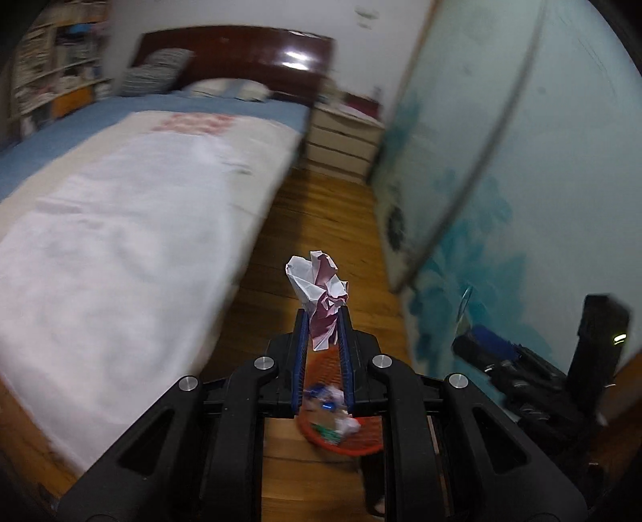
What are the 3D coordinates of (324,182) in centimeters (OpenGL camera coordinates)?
(1.8, 53.9, -171.4)

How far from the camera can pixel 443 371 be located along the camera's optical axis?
0.674 meters

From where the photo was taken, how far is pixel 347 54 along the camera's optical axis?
4.763 feet

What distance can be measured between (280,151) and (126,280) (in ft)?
2.090

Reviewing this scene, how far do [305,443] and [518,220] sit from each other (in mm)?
849

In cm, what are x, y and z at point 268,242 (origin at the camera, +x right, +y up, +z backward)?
(-24.8, 7.1, -111.6)

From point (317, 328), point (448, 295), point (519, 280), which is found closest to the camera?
point (317, 328)

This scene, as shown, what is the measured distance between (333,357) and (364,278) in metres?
0.596

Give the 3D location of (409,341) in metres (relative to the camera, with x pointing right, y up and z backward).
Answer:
(0.355, -0.339, -0.928)

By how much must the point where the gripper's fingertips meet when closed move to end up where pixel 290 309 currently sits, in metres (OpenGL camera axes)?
(-0.118, -0.154, -0.765)

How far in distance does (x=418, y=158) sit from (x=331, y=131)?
2.344 ft

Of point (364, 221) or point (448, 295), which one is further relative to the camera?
point (364, 221)

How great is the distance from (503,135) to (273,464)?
119.5cm

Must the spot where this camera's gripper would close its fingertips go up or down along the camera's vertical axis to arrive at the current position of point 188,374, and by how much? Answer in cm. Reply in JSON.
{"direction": "down", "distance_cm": 8.8}

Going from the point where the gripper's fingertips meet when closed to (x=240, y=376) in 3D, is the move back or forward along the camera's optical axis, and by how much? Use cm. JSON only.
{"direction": "back", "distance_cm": 6.2}

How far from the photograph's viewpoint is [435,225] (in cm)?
89.3

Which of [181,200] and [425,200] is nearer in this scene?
[181,200]

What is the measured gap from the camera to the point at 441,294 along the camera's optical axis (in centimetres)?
80.7

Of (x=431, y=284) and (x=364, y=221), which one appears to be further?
(x=364, y=221)

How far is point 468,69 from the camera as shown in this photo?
715mm

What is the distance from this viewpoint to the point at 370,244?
1333 mm

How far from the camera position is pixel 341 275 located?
3.607 ft

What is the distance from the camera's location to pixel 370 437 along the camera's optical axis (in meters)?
0.512

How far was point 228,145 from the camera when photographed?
0.609 m

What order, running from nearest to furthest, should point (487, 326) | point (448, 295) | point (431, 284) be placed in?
point (487, 326) < point (448, 295) < point (431, 284)

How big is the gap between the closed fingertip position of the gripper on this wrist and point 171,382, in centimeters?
19.1

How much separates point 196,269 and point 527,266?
0.702 metres
